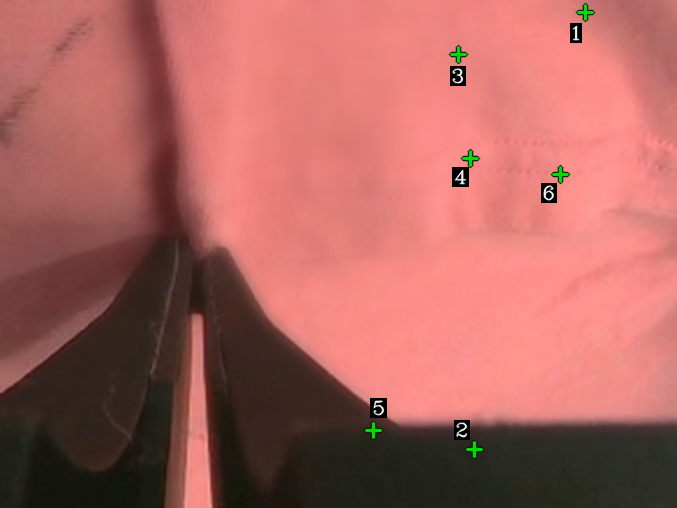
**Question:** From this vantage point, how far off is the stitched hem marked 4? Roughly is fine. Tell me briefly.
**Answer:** I'd estimate 18cm.

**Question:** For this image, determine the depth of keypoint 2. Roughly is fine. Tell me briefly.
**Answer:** It's roughly 3cm from the lens.

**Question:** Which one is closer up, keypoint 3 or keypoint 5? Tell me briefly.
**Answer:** Keypoint 5, by the look of it.

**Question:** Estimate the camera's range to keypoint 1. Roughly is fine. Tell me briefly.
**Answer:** Close to 18cm.

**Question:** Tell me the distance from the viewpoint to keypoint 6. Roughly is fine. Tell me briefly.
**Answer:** Somewhere near 19cm.

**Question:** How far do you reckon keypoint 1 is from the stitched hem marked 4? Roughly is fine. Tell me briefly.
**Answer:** It's about 4cm.

